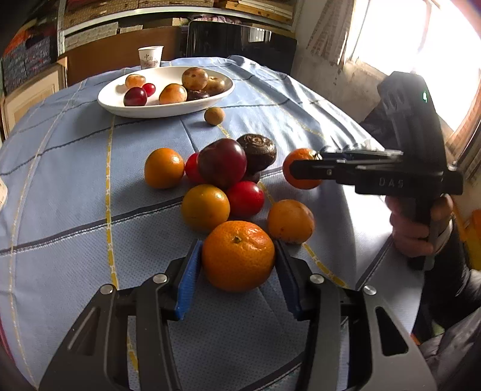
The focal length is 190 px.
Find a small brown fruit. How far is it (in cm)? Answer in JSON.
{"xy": [214, 115], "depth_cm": 23.8}
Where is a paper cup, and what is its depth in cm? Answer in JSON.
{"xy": [151, 56], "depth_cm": 35.1}
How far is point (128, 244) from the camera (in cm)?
13.0
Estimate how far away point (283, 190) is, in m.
0.197
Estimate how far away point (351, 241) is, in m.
0.153
